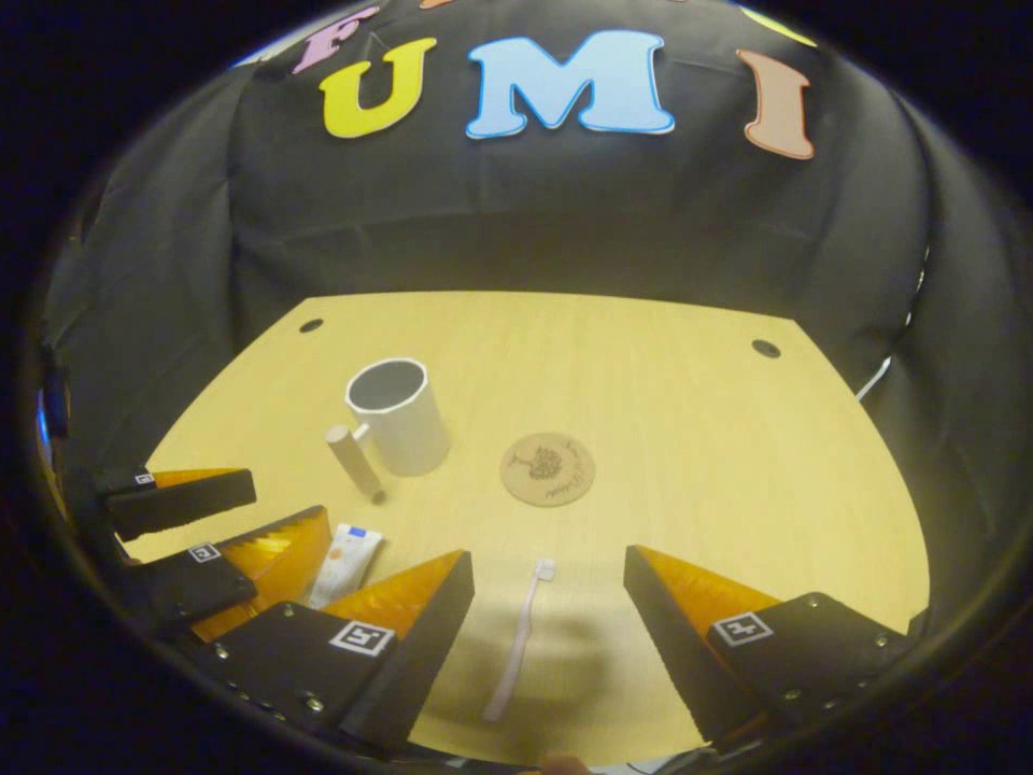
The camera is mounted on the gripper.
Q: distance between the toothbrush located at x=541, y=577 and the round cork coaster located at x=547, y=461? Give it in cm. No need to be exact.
about 12 centimeters
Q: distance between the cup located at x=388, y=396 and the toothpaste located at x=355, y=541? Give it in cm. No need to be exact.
about 15 centimeters
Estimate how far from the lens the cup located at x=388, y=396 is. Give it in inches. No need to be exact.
about 12 inches
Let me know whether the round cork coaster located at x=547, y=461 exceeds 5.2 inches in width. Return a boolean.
false
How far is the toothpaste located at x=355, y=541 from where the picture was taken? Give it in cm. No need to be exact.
about 22 centimeters
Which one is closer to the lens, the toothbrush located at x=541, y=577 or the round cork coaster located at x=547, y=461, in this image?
the toothbrush
